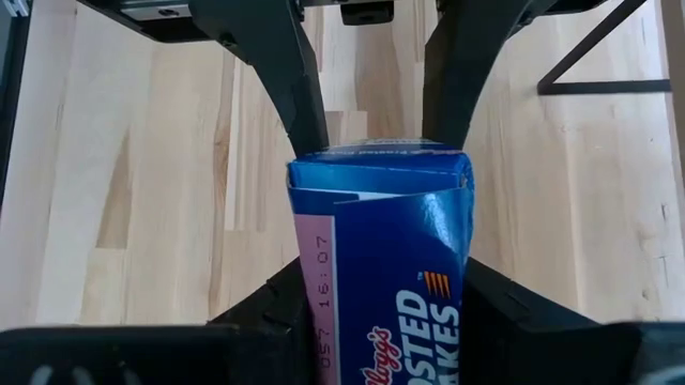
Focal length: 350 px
Q: How far away does point (71, 42) sit from the point where this was shot? Answer in a sentence.
A: Point (71, 42) sits about 35.9 centimetres away.
Q: is the camera less than 10 centimetres away from point (331, 213)
A: yes
Q: Camera-to-point (499, 75) range? Tell me briefly.
A: Roughly 32.1 centimetres.
Q: Guess how far point (661, 20) is from the lens. Tell me briefly.
A: Approximately 31.6 centimetres.
Q: Is point (637, 109) less than 10 centimetres from the camera?
A: no
Q: how far is point (331, 213) from point (661, 20) in real life
Tell me briefly.
A: Close to 41.7 centimetres.
